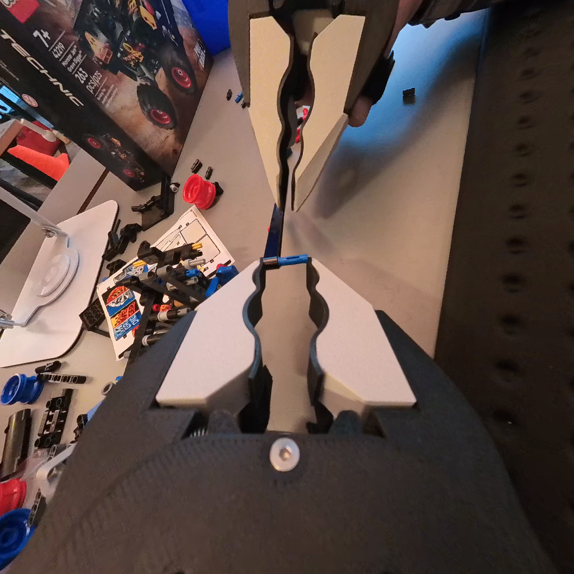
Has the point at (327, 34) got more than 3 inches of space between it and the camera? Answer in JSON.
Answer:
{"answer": true}
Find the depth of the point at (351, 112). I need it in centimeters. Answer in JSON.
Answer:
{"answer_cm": 13.8}
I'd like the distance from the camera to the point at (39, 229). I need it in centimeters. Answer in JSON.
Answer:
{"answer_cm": 42.7}
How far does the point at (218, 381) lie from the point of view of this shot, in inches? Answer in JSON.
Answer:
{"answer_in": 2.6}
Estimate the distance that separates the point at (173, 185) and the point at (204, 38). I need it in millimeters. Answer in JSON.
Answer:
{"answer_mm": 298}
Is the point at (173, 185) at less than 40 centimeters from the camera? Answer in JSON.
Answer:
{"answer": true}
